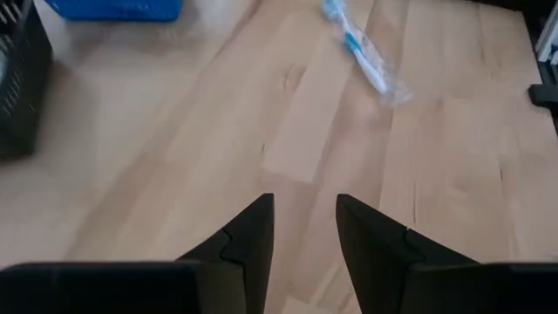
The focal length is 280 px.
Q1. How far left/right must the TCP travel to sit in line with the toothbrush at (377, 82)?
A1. 3.2 inches to the right

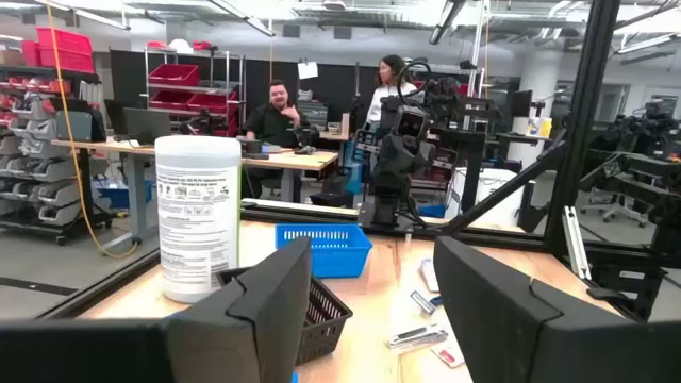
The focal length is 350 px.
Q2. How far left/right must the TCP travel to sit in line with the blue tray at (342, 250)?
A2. 0.5 inches to the left

